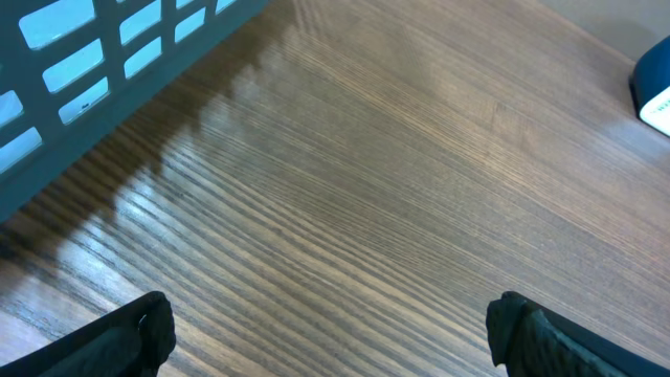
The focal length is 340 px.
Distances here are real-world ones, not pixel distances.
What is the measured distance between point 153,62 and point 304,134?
0.103 metres

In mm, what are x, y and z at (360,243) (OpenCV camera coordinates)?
(15, 35, 220)

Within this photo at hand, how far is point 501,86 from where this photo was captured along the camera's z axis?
363 millimetres

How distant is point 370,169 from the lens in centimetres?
25.1

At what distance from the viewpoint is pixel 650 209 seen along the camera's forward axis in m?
0.346

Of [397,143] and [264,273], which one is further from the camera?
[397,143]

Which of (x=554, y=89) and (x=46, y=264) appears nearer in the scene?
(x=46, y=264)

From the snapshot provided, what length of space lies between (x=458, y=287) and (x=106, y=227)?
0.215 metres

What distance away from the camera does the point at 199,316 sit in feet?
0.564

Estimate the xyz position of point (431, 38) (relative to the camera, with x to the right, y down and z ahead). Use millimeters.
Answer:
(102, -162, 362)

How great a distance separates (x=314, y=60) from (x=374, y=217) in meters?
0.145

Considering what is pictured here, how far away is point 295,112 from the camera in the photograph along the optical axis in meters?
0.253

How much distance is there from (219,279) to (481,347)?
0.545 ft

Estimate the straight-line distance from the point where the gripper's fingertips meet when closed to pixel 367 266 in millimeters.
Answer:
122

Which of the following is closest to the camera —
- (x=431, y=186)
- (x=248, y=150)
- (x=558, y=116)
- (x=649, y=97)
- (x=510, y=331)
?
(x=510, y=331)

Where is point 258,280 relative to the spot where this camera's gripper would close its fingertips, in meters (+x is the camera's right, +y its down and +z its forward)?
(-0.043, 0.017, 0.094)

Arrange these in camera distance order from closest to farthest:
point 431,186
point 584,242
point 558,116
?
point 431,186
point 584,242
point 558,116

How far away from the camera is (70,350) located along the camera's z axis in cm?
6.2

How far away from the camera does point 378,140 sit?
0.267 metres

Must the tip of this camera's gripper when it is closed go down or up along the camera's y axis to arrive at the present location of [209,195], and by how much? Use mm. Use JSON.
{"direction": "up", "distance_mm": 30}

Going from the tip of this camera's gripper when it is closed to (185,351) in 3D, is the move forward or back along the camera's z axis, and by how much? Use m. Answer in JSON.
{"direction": "forward", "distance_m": 0.068}

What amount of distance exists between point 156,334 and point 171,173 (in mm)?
133

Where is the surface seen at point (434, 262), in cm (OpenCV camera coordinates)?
(6.7, 5.0, 23.3)

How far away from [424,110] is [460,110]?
0.042 meters

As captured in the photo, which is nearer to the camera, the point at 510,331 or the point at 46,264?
the point at 510,331

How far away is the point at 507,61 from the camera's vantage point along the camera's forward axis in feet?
1.285

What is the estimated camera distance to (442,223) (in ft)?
0.821
